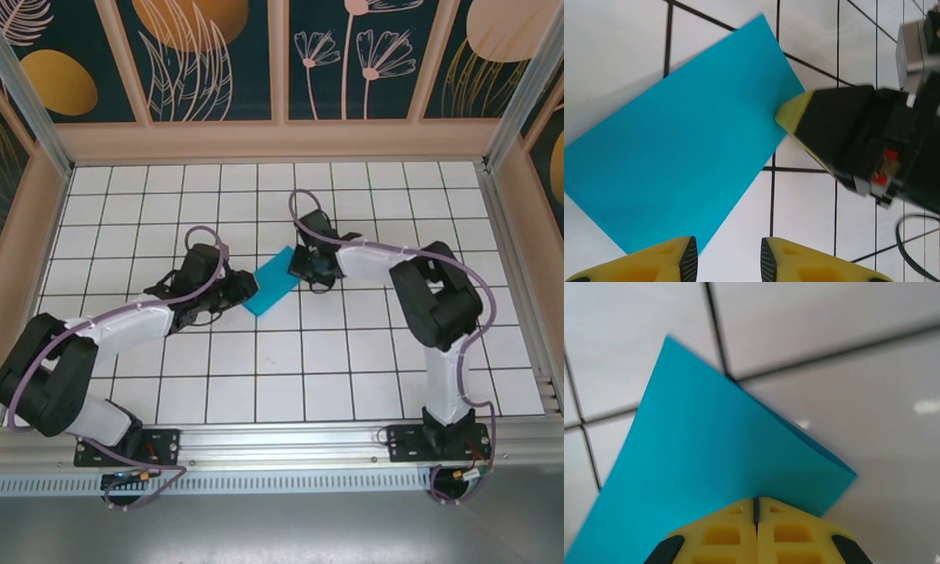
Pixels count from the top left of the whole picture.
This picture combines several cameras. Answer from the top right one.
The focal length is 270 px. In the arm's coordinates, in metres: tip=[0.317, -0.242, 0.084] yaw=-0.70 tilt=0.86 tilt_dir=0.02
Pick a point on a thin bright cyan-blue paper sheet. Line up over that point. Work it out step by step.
Thin bright cyan-blue paper sheet: at (679, 143)
Where the gripper would land: (642, 218)
Gap right in the image ≈ 0.021 m
Gap up in the image ≈ 0.043 m
Image right, in the arm's axes = (cos(yaw), sin(yaw)) = (cos(-0.70), sin(-0.70)) = (0.765, -0.644)
Image up, in the arm's axes = (-sin(yaw), cos(yaw)) = (0.644, 0.765)
Move = gap right × image right + gap up × image up = 0.021 × (0.765, -0.644) + 0.043 × (0.644, 0.765) = (0.044, 0.019) m
Target = tip + move = (0.317, -0.242) + (0.044, 0.019) = (0.361, -0.223) m
Length of the move = √(0.044² + 0.019²) = 0.048 m
Lined up already (within 0.02 m)? 0.048 ≥ 0.02, so no
